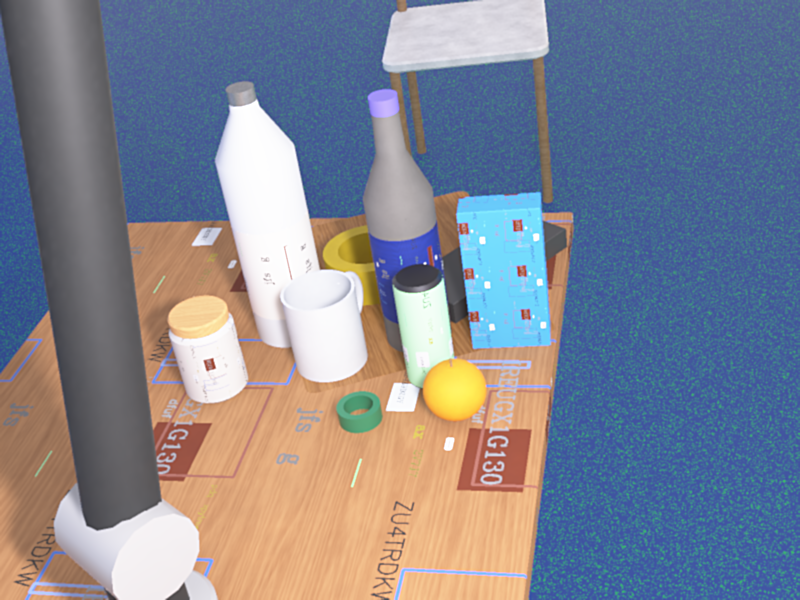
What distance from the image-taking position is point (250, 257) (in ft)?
4.186

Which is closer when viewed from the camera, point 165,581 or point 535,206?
point 165,581

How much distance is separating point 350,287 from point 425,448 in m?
0.217

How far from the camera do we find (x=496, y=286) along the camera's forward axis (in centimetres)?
123.3

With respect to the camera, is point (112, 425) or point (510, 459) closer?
point (112, 425)

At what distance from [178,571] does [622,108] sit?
9.745 ft

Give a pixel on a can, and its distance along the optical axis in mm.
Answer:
[422, 319], 1177 mm

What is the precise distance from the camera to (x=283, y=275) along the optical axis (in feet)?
4.208

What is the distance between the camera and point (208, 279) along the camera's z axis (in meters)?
1.492

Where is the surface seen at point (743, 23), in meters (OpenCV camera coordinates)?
(1.234, -0.993, 4.072)

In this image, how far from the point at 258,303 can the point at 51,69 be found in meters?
0.613

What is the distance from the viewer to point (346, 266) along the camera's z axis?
4.522ft

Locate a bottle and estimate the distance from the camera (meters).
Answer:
(264, 209), 1.235 meters

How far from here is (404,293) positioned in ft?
3.818

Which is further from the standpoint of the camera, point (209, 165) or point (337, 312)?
point (209, 165)

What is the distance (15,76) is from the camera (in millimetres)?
734

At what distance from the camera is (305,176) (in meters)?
3.530

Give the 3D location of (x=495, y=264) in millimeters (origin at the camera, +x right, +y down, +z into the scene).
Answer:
(103, -38, 1218)

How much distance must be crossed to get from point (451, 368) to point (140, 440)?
0.388 meters
